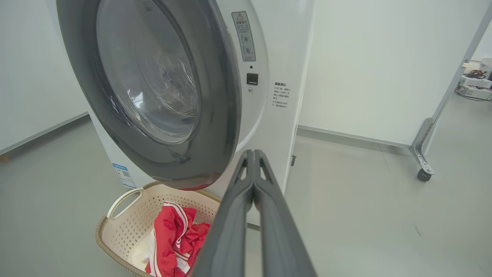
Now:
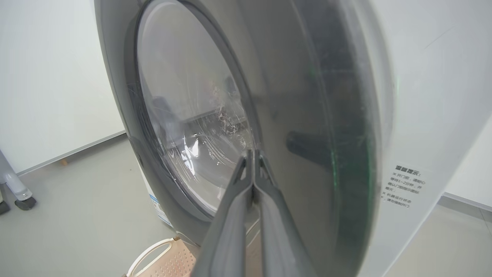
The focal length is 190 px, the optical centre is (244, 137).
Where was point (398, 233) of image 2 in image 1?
[285, 123]
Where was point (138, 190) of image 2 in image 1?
[97, 171]
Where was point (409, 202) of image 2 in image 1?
[286, 104]
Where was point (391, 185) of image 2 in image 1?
[275, 95]
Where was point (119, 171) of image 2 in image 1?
[71, 158]
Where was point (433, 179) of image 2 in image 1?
[291, 84]
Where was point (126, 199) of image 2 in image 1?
[86, 179]
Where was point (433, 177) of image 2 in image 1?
[291, 83]
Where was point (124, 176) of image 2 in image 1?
[78, 162]
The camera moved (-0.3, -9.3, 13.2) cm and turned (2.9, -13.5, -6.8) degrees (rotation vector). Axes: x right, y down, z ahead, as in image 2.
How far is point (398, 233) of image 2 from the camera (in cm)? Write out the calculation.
In image 1: (285, 123)
Lens distortion: too large to triangulate
Depth ~ 18.7 cm
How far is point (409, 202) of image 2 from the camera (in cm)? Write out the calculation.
In image 1: (286, 104)
Lens distortion: too large to triangulate
Depth ~ 17.0 cm
